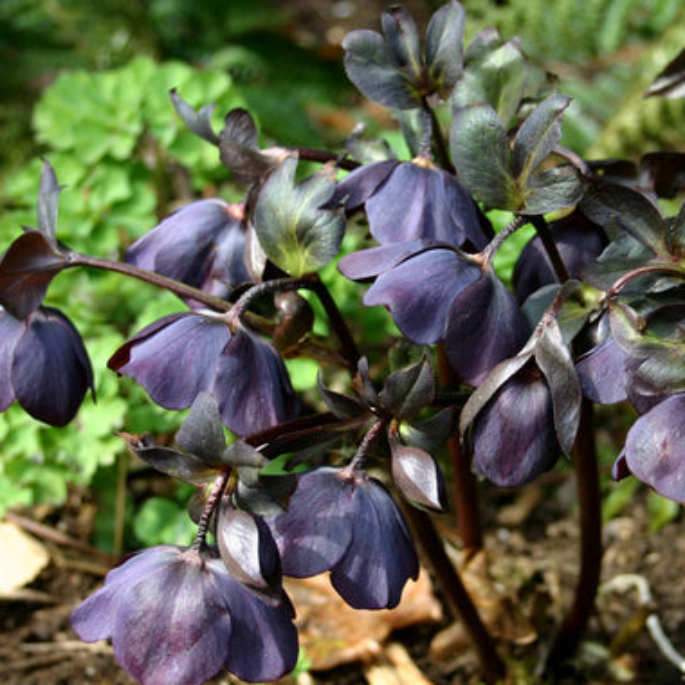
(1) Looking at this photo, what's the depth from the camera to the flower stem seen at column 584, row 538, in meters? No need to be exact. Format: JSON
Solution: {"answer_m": 0.58}
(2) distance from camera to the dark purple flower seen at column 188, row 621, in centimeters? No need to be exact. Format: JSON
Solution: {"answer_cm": 46}
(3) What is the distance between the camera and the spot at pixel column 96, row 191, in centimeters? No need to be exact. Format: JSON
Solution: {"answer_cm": 70}
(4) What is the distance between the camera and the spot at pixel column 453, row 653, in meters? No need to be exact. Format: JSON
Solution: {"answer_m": 0.65}
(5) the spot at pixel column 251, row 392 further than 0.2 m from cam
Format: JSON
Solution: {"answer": true}
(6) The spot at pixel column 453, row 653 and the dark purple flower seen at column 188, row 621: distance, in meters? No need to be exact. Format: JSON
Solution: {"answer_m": 0.20}
